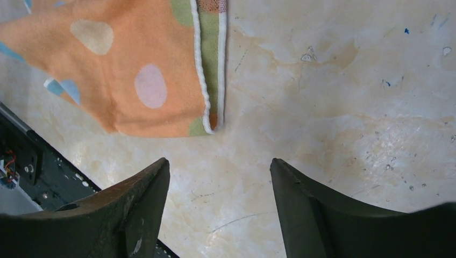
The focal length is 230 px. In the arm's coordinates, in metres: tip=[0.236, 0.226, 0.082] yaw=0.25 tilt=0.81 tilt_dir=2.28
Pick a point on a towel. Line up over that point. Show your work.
Towel: at (128, 53)
Where the gripper would land: (255, 142)
Gap right in the picture ≈ -0.143 m
Gap up in the picture ≈ 0.084 m
Picture right, in the arm's axes = (cos(yaw), sin(yaw)) = (cos(0.25), sin(0.25)) = (0.969, 0.247)
Picture up, in the arm's axes = (-sin(yaw), cos(yaw)) = (-0.247, 0.969)
Move = gap right · picture right + gap up · picture up = -0.143 · (0.969, 0.247) + 0.084 · (-0.247, 0.969) = (-0.159, 0.046) m
Goal = tip + move = (0.236, 0.226) + (-0.159, 0.046) = (0.077, 0.272) m
Distance to move = √((-0.159)² + 0.046²) = 0.166 m
Lined up before the move (within 0.02 m)? 0.166 ≥ 0.02, so no
